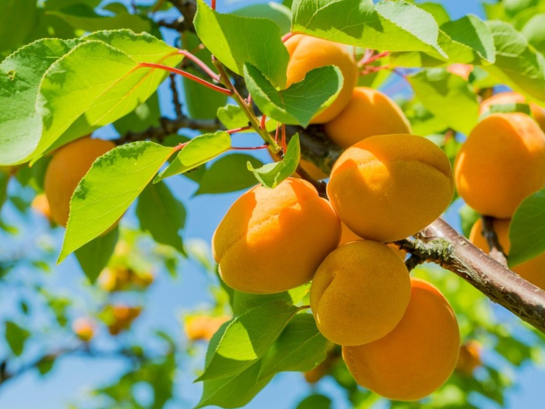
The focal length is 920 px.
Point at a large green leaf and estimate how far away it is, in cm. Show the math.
Location: (111, 190)
Edges: (58, 260), (153, 143)
Size in pixels = √((153 - 58)² + (260 - 143)²) = 151 px
Real size ≈ 5.7 cm
Depth = focal length · real size / size in pixels = 920 · 5.7 / 151 = 34.7 cm
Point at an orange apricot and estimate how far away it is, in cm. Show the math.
Location: (274, 238)
Edges: (220, 271), (329, 205)
Size in pixels = √((329 - 220)² + (271 - 205)²) = 127 px
Real size ≈ 4.9 cm
Depth = focal length · real size / size in pixels = 920 · 4.9 / 127 = 35.5 cm
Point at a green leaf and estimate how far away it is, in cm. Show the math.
Location: (99, 87)
Edges: (33, 134), (163, 42)
Size in pixels = √((163 - 33)² + (134 - 42)²) = 159 px
Real size ≈ 5.7 cm
Depth = focal length · real size / size in pixels = 920 · 5.7 / 159 = 33.0 cm
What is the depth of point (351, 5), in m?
0.330
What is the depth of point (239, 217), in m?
0.355
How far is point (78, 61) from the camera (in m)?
0.316
